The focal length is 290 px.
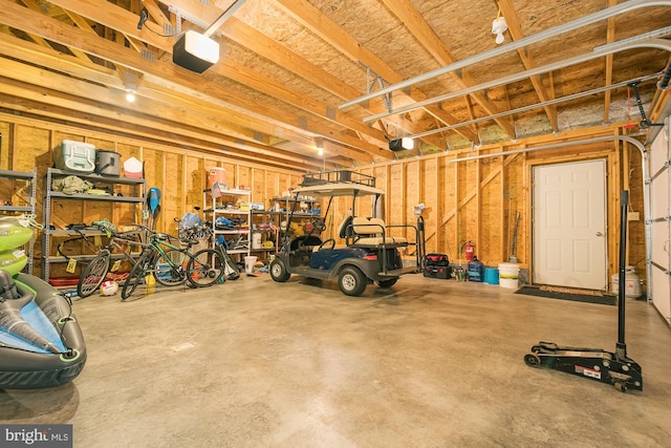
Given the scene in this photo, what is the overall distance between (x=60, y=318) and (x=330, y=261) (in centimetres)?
347

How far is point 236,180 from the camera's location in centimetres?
791

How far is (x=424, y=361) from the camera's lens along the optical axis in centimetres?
240

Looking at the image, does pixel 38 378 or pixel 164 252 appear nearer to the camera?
pixel 38 378

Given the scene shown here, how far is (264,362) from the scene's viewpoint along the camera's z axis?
92.5 inches

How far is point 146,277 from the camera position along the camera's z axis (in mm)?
5266

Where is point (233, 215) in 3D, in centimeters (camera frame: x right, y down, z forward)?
(-274, -22, 785)

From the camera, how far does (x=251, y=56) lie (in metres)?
4.11

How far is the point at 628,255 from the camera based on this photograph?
16.7 feet

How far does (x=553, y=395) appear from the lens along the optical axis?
1.95 meters

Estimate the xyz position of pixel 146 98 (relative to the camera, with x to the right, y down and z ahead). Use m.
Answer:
(-3.20, -2.13, 4.96)

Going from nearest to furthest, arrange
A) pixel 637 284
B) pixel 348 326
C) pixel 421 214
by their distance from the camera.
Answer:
pixel 348 326
pixel 637 284
pixel 421 214

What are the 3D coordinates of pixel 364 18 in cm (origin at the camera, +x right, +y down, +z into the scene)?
(32, -228, 325)

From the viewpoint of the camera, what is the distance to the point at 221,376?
2.13 meters

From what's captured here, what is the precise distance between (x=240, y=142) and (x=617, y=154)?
24.5 feet

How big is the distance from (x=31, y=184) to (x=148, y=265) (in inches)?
88.9

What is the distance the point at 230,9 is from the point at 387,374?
10.7 ft

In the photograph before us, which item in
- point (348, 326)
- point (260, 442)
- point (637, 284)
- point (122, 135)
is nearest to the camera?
point (260, 442)

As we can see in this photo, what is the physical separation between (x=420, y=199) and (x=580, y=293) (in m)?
3.70

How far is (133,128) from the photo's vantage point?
5.91 meters

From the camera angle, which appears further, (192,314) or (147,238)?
(147,238)

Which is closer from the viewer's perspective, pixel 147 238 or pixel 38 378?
pixel 38 378

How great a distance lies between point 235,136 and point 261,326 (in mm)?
4762
